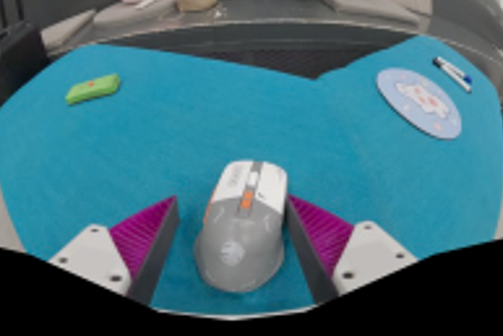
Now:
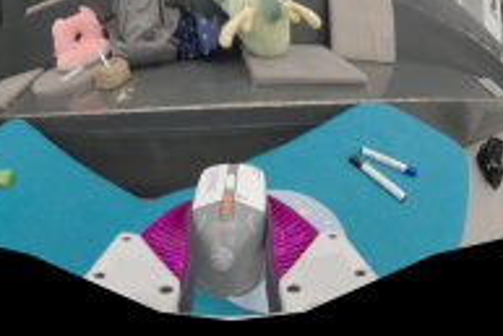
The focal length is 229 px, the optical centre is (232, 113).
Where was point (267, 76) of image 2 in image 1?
[347, 5]
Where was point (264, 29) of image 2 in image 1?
out of view
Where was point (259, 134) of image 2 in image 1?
[350, 49]
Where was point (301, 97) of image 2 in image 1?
[378, 23]
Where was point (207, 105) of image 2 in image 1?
[310, 19]
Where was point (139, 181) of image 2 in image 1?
hidden
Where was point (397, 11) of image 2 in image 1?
out of view
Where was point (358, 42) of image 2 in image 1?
out of view
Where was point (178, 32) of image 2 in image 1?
out of view
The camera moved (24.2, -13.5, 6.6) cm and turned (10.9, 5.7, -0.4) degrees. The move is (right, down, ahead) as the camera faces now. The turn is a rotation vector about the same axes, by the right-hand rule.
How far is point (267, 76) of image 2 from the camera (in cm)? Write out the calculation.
In image 1: (347, 5)
Lens distortion: too large to triangulate
Estimated depth ~ 72.4 cm
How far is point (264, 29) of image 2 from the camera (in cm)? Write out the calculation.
In image 1: out of view, so can't triangulate
Estimated depth ~ 79.4 cm
